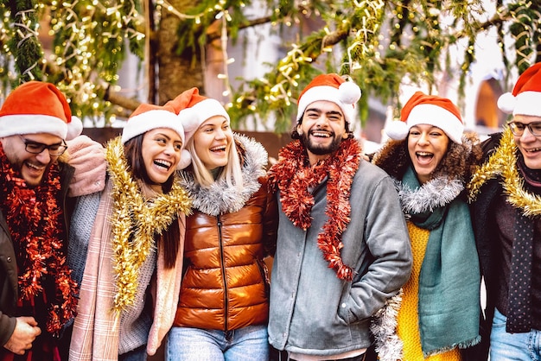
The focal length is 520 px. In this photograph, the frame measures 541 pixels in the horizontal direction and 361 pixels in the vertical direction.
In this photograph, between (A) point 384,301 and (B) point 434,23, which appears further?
(B) point 434,23

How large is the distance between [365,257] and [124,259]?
117 centimetres

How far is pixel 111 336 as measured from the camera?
2.44 metres

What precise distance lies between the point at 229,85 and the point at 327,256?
8.83 ft

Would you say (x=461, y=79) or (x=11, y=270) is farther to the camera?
(x=461, y=79)

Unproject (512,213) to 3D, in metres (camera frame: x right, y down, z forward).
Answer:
(1.16, 0.16, 2.48)

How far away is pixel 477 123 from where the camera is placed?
1387cm

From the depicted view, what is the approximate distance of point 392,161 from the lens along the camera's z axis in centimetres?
277

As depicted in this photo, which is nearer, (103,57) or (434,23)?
(434,23)

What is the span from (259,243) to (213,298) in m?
0.38

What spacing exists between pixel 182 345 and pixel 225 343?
0.21m

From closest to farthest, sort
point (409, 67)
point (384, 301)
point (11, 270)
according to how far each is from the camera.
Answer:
1. point (11, 270)
2. point (384, 301)
3. point (409, 67)

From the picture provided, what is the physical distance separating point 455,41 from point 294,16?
5.37 feet

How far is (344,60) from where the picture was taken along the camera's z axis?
10.8 feet

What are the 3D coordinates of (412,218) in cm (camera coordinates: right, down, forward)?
(72, 19, 260)

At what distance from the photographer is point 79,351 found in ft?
7.89

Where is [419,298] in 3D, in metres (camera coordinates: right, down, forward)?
(0.74, 0.59, 2.56)

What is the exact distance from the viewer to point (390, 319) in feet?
8.21

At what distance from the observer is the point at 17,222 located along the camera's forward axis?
219cm

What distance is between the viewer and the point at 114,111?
5062mm

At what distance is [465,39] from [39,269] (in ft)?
13.0

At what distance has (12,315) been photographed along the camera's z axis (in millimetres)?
2164

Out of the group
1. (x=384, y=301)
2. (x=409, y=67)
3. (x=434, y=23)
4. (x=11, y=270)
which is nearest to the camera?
(x=11, y=270)
